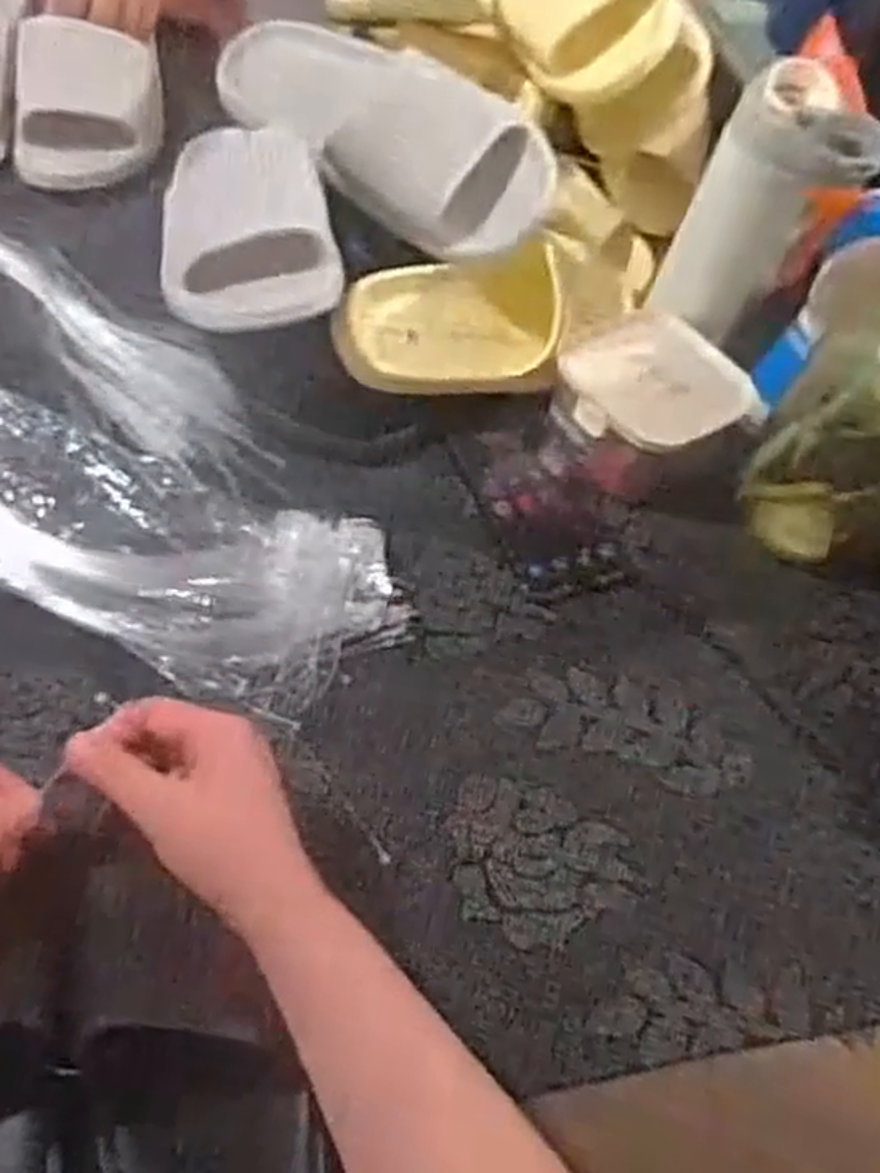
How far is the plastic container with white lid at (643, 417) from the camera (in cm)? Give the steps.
Edge pixels: (580, 338), (711, 471)
True size ≈ 12.4 cm
Size in the image = √((711 - 580)² + (471 - 338)²) = 187 px
Focal length ≈ 1070 px
Depth = focal length · true size / size in the image = 1070 · 12.4 / 187 = 71.0 cm
